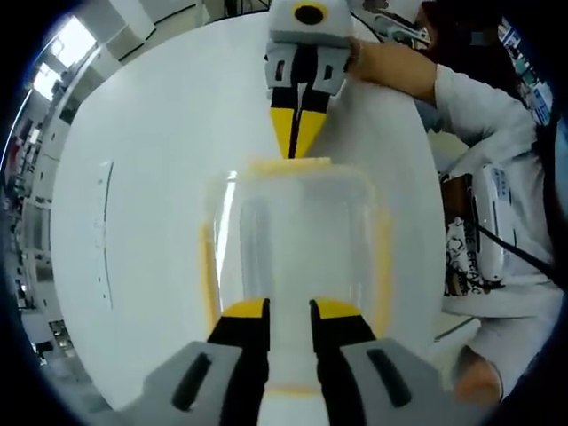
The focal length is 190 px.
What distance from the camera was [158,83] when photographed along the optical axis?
258mm

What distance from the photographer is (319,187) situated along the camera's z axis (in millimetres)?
208

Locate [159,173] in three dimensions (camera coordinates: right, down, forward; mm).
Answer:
(-189, -57, 224)

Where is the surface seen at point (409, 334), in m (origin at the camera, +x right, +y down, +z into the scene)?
(0.167, 0.167, 0.175)

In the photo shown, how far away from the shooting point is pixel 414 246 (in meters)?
0.192

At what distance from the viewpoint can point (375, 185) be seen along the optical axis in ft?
0.673

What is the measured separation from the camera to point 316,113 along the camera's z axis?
13.7 centimetres

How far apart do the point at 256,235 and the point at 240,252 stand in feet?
0.091

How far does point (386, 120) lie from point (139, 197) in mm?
383

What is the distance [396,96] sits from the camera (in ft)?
0.727

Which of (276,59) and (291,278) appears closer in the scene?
(276,59)

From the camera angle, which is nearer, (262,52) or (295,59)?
(295,59)

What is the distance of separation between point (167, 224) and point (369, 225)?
25.4cm

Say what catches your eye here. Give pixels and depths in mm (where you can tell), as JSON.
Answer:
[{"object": "clear box", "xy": [297, 240]}, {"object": "white table", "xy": [151, 177], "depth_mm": 224}]

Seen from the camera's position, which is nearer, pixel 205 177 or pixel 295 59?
pixel 295 59

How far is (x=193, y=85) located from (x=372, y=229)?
0.363m

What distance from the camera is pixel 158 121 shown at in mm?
239

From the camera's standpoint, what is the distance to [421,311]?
179 mm
